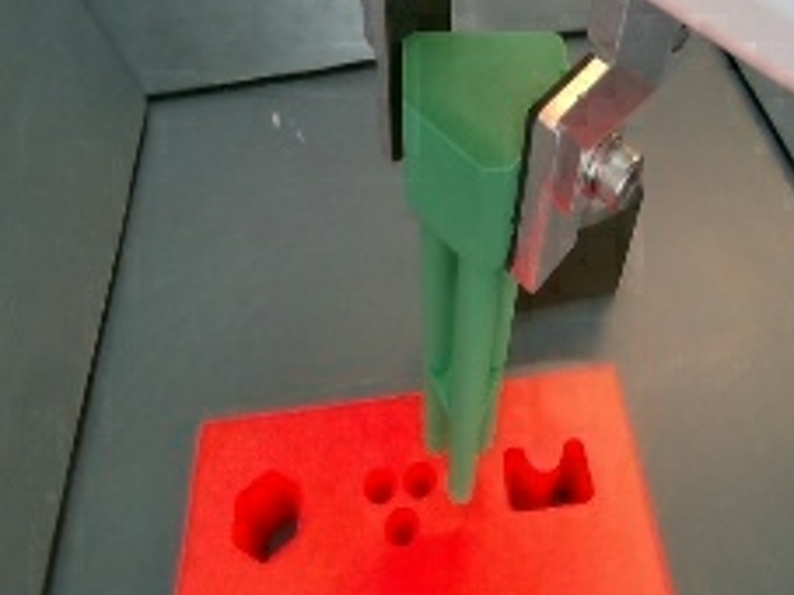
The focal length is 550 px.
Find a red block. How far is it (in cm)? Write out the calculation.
Location: (327, 561)
Edges: (183, 554), (659, 554)
Apparent span = 659 - 183 = 476 px
True span ≈ 22.9 cm
Distance from the camera = focal length × true span / apparent span = 550 × 22.9 / 476 = 26.5 cm
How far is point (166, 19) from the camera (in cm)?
48.9
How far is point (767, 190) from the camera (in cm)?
43.1
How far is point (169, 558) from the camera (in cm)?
31.4
